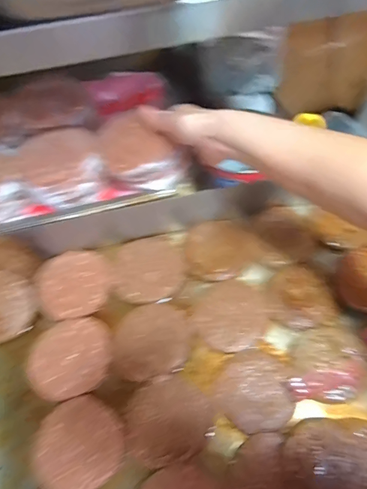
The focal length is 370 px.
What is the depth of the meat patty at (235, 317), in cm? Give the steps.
Edges: (191, 316), (269, 316)
Physical size ≈ 10.8 cm
Size in the image = 269 − 191 = 78 px
Depth = focal length × physical size / size in the image = 370 × 10.8 / 78 = 51.2 cm
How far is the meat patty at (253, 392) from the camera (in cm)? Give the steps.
Edges: (252, 349), (252, 434)
Physical size ≈ 10.8 cm
Size in the image = 434 − 349 = 85 px
Depth = focal length × physical size / size in the image = 370 × 10.8 / 85 = 47.0 cm
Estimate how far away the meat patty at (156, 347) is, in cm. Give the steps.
Edges: (113, 344), (191, 344)
Physical size ≈ 10.6 cm
Size in the image = 191 − 113 = 78 px
Depth = focal length × physical size / size in the image = 370 × 10.6 / 78 = 50.3 cm
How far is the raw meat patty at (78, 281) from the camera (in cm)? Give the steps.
Edges: (34, 284), (113, 284)
Physical size ≈ 11.4 cm
Size in the image = 113 − 34 = 79 px
Depth = focal length × physical size / size in the image = 370 × 11.4 / 79 = 53.4 cm
